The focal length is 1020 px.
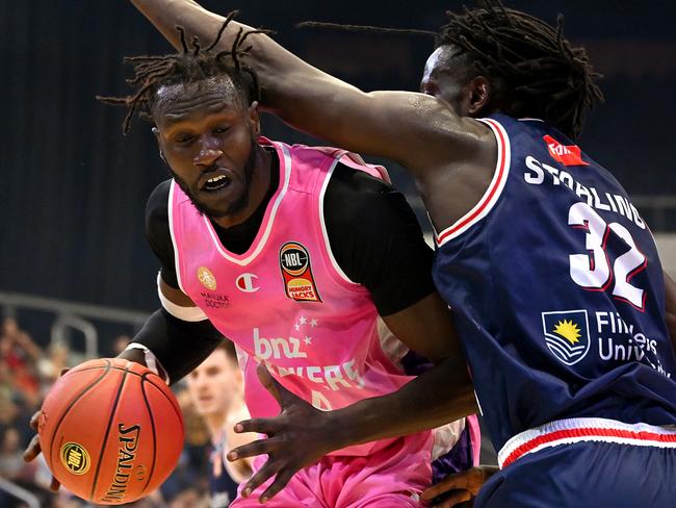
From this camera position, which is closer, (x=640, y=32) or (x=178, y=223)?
(x=178, y=223)

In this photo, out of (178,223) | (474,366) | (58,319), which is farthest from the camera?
(58,319)

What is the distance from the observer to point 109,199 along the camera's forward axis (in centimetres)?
1037

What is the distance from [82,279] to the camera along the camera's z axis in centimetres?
1009

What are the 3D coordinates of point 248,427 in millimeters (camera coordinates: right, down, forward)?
(-199, 382, 2256)

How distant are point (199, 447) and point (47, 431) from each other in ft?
16.4

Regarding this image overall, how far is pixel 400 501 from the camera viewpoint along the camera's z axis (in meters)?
2.72

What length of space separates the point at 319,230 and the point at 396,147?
1.01 ft

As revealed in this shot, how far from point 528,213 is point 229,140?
770 mm

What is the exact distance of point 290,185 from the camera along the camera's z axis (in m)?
2.68

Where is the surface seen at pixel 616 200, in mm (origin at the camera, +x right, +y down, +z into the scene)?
(703, -135, 2582)

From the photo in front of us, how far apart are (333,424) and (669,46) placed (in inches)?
351

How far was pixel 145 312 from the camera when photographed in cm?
988

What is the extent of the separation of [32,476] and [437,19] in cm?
573

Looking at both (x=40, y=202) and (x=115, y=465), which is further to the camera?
(x=40, y=202)

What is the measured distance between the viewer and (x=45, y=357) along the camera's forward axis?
888 cm

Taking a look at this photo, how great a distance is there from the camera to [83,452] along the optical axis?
272cm

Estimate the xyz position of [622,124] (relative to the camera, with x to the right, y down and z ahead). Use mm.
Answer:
(2863, -1303, 10281)

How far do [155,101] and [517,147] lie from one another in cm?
93

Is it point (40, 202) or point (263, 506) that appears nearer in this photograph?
point (263, 506)

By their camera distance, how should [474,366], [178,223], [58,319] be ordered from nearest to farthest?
[474,366]
[178,223]
[58,319]

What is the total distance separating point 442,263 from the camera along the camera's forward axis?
2.45m

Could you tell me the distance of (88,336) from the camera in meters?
8.92
